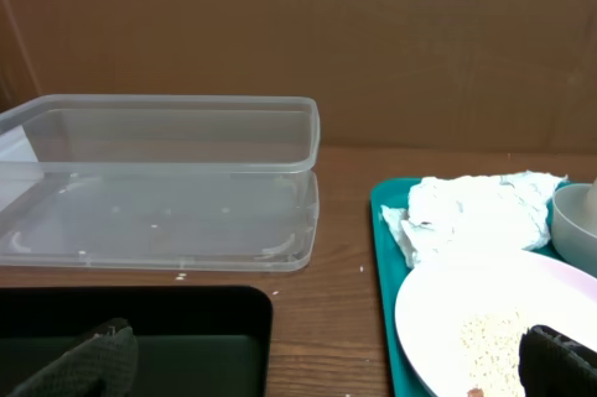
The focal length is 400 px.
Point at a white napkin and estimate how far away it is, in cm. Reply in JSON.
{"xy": [476, 214], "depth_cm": 38.6}
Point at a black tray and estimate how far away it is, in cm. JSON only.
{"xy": [5, 329], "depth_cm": 28.4}
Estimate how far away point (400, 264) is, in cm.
37.1
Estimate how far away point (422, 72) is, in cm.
55.9
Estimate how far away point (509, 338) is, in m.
0.29
